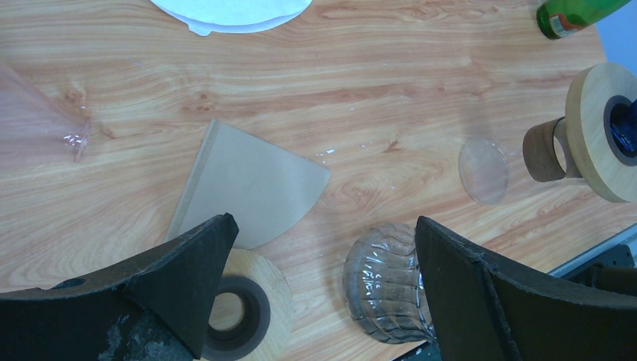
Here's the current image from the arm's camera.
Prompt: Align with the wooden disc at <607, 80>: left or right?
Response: Right.

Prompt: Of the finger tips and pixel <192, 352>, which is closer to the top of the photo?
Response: The finger tips.

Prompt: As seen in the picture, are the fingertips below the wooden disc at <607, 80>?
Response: Yes.

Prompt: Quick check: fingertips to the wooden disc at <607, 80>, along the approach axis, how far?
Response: 15.4 centimeters.

